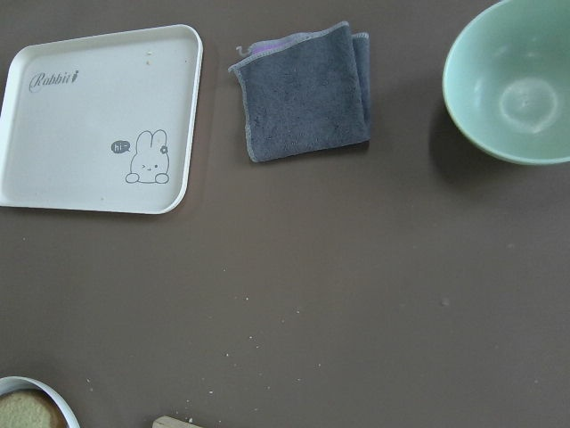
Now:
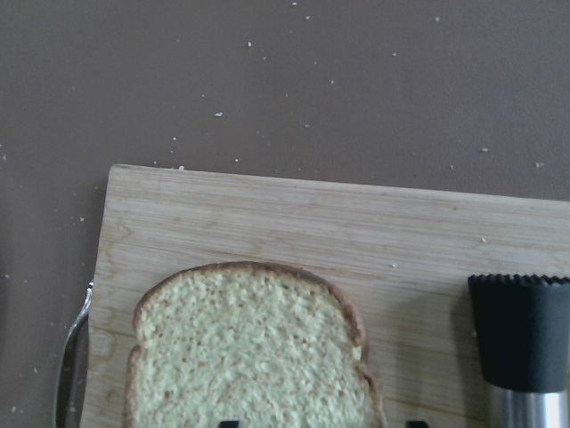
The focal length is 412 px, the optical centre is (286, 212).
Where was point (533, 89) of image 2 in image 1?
[363, 416]
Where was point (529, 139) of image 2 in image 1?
out of view
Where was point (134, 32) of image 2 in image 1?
[166, 330]
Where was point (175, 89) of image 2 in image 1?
[187, 371]
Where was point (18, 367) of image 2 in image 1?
out of view
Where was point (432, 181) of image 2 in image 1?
out of view
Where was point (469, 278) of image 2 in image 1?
out of view
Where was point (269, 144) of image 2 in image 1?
[236, 416]
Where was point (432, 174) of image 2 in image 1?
out of view
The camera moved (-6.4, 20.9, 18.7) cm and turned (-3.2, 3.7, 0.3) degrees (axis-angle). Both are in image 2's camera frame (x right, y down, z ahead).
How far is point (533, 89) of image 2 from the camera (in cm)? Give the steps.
Same point in image 1: (363, 416)
Lens distortion: small
Without the rotation = (363, 416) rotated by (3.2, -3.7, -0.3) degrees = (335, 386)
Shift in y = 386 - 89 = 297 px
Pixels from centre = 386 - 212 = 174 px
Depth = (focal length · move down - pixels from centre · move ahead) / shift = (412 · 20.9 - 174 · 18.7) / 297 = (8610.8 - 3253.8) / 297 = 5357 / 297 = 18.0 cm
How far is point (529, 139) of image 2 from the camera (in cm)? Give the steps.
Same point in image 1: out of view, so can't triangulate
Estimated depth ≈ 17.8 cm
